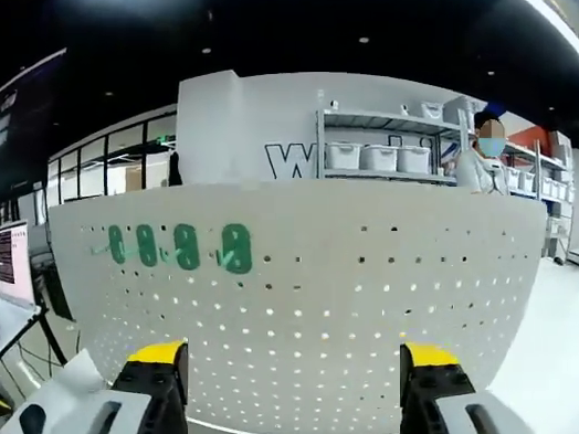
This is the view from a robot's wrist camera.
Checking: how far is the spot at pixel [171, 381] from my camera right now?
[1] 6.4cm
[2] 10.3cm
Answer: 1
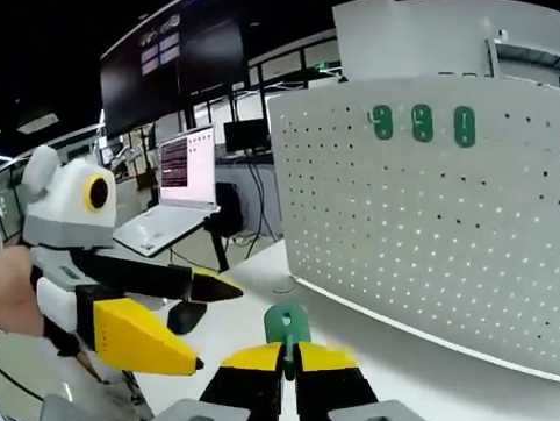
Checking: how far is the laptop @ [184, 180] from my camera right now?
[1] 37.5cm
[2] 151.0cm
[3] 75.2cm
Answer: 3
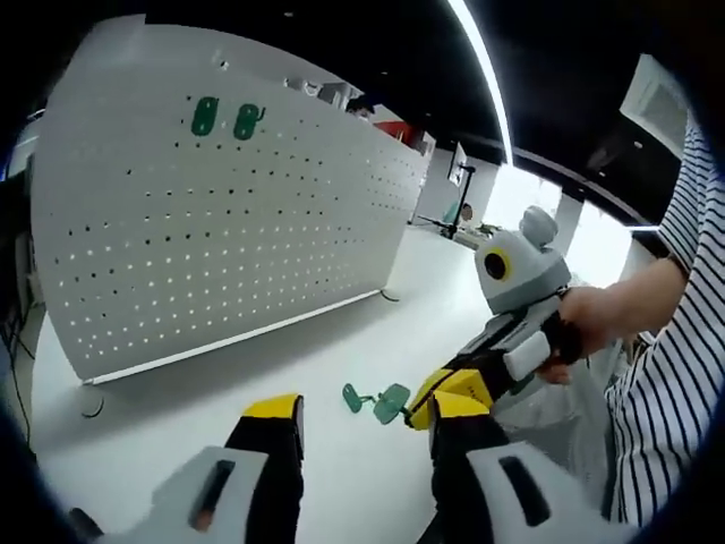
Checking: how far is the white table @ [204, 419] from my camera right now?
[1] 20.2cm
[2] 86.4cm
[3] 53.2cm
[4] 32.8cm
Answer: 1
